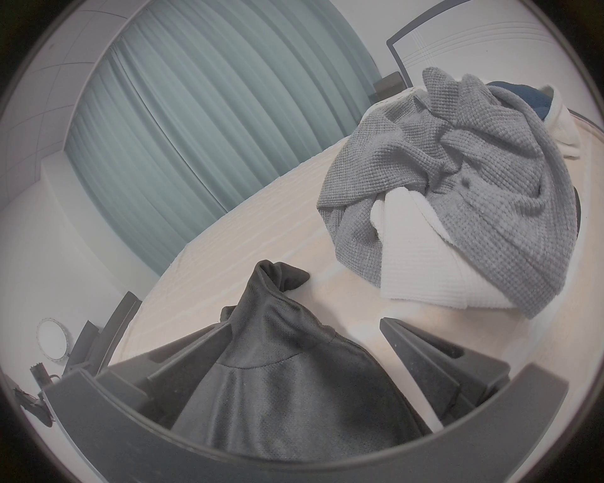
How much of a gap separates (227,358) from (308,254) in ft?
0.488

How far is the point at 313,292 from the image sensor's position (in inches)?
6.25

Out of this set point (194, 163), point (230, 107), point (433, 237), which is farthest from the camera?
point (194, 163)

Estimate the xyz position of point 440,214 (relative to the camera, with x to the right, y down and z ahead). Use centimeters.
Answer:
(8.3, -1.6, 7.8)

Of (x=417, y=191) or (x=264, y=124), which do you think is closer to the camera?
(x=417, y=191)

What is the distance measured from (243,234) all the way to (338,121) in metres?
1.169

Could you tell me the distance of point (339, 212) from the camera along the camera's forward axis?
183 millimetres

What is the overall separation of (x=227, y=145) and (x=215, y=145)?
105 mm

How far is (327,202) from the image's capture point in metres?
0.183

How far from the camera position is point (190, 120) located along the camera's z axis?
3.099ft

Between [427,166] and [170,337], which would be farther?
[170,337]

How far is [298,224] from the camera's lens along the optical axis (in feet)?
0.965

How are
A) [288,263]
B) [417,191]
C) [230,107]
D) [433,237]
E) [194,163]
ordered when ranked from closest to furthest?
1. [433,237]
2. [417,191]
3. [288,263]
4. [230,107]
5. [194,163]

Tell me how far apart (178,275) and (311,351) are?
27.75 inches

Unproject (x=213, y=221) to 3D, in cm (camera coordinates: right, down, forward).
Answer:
(-85.2, -19.4, 145.0)

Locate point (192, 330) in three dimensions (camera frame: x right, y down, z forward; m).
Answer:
(-0.184, 0.148, 0.221)

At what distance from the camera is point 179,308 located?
31.5 cm

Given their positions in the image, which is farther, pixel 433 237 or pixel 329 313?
pixel 329 313

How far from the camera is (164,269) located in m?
1.794

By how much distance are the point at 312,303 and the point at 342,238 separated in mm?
68

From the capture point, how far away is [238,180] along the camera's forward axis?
1255mm

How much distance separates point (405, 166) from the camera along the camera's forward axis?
0.359 feet

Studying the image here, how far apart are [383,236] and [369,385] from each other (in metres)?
0.102
